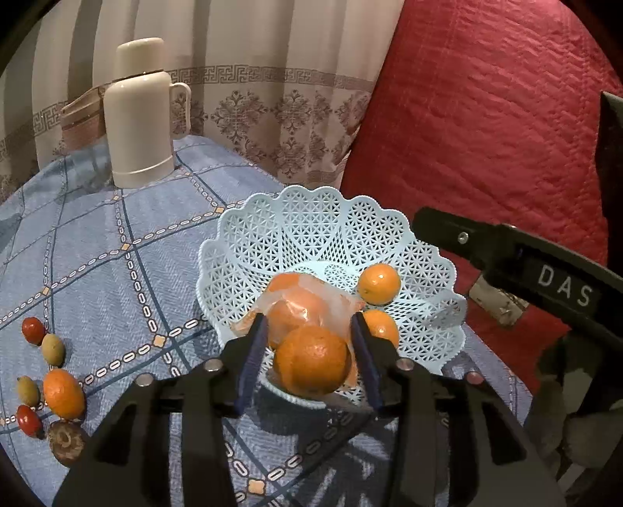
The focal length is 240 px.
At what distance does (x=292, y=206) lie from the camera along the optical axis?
0.794ft

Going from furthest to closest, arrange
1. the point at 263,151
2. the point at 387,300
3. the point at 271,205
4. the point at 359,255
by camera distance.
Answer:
1. the point at 263,151
2. the point at 359,255
3. the point at 271,205
4. the point at 387,300

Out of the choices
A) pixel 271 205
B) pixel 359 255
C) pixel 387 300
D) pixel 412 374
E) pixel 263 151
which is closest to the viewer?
pixel 412 374

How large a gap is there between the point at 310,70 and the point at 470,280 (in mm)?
924

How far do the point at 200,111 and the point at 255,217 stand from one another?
1.644ft

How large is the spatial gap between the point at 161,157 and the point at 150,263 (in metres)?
0.215

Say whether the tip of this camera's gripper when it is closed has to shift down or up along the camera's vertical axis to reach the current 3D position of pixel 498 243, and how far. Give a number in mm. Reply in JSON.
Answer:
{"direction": "up", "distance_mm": 39}

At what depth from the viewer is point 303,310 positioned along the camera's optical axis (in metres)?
0.138

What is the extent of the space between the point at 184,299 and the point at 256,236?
0.088 meters

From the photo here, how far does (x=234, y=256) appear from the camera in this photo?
194 mm

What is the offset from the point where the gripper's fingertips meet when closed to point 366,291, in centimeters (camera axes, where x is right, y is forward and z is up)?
(5.0, 7.3, 0.5)

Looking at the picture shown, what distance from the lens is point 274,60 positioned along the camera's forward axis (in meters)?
0.514

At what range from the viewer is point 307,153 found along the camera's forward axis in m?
0.777

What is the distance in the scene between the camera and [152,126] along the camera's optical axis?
0.265 meters

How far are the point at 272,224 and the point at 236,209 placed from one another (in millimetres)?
45

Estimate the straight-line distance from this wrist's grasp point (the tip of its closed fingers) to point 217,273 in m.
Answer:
0.080

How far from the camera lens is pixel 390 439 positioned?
0.124m

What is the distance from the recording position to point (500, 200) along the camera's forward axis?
623 millimetres

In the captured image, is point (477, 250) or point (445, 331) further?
point (445, 331)

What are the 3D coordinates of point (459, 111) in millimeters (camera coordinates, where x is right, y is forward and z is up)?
(552, 630, 534)

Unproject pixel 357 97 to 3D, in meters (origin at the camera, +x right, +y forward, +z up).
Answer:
(0.196, 0.797, 0.642)

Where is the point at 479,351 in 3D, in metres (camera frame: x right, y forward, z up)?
(0.178, 0.190, -0.098)

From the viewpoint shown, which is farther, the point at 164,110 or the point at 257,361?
the point at 164,110

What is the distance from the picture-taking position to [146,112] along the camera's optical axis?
242 millimetres

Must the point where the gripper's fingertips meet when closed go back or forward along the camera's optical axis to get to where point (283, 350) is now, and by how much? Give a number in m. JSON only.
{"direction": "back", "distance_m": 0.030}

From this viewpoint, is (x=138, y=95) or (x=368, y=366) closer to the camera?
(x=368, y=366)

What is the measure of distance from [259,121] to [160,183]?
1.549ft
